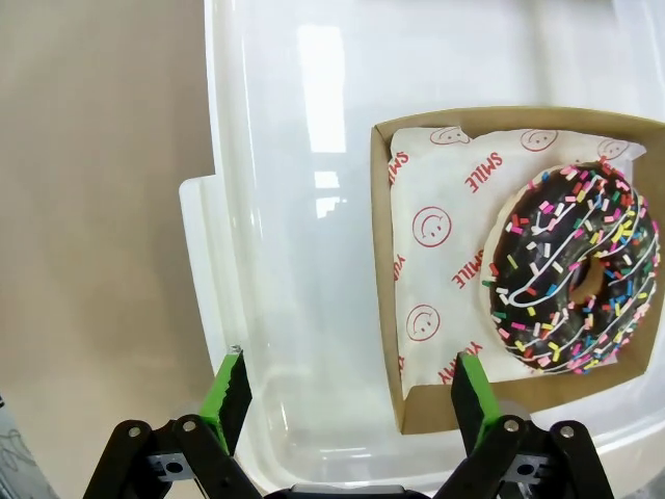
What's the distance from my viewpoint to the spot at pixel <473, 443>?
10.8 centimeters or so.
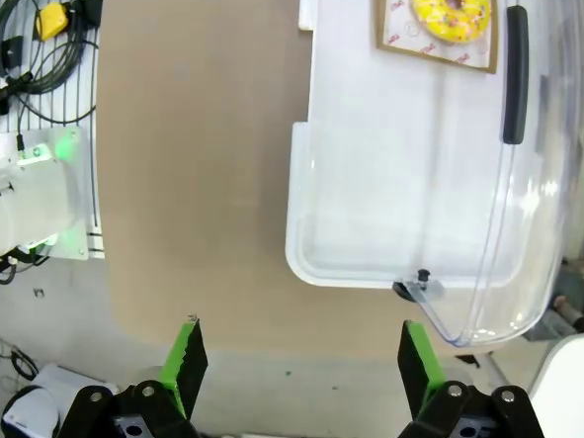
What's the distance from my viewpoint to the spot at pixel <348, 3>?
33.8 centimeters or so.
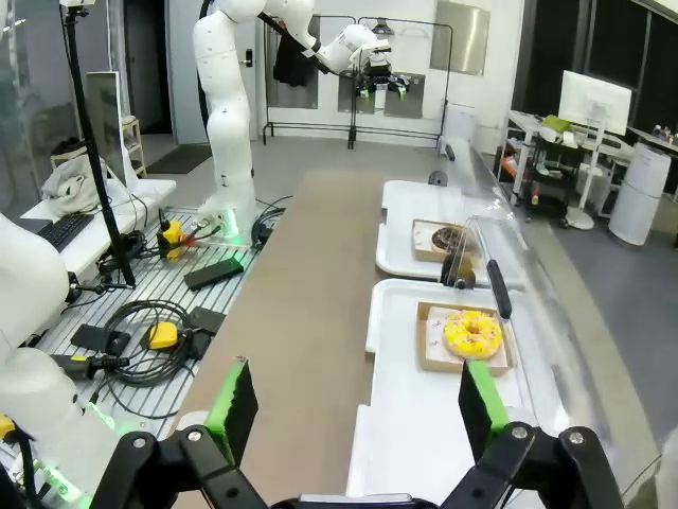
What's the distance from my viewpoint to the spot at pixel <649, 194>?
238.5 centimeters or so.
